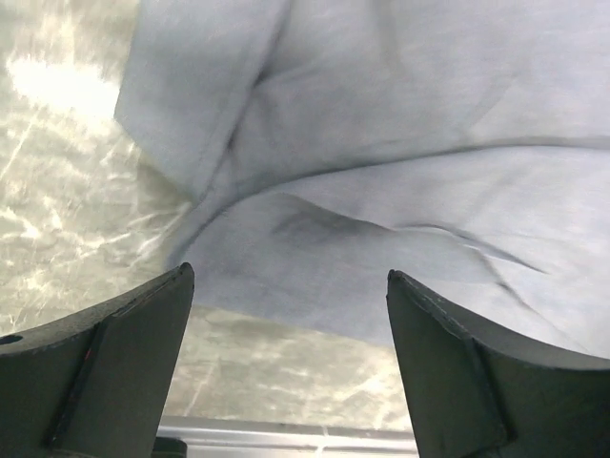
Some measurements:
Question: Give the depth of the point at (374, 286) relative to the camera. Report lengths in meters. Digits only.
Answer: 0.222

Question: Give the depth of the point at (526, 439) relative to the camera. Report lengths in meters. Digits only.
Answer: 0.060

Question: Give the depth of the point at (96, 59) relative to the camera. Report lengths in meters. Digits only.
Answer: 0.136

